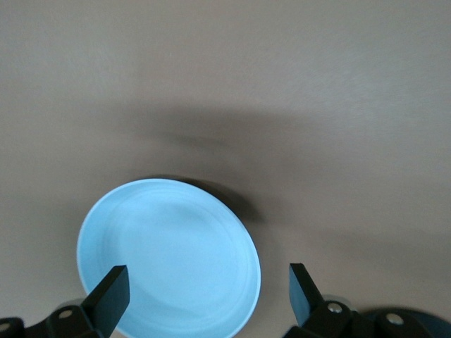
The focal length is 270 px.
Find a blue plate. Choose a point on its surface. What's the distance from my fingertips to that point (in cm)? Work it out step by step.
Where the fingertips would meet: pixel (209, 269), depth ≈ 16.4 cm
Blue plate: pixel (185, 248), depth ≈ 29.9 cm
Ahead = object depth - fingertip depth = 29.9 - 16.4 = 13.5 cm
Right of the fingertips ≈ -3.5 cm
Down from the fingertips ≈ 2.6 cm
Straight-line distance = sqrt(ahead^2 + right^2 + down^2) = sqrt(13.5^2 + (-3.5)^2 + 2.6^2) = 14.2 cm
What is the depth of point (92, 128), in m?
0.30
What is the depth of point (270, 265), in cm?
28.8
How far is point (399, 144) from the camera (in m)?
0.24
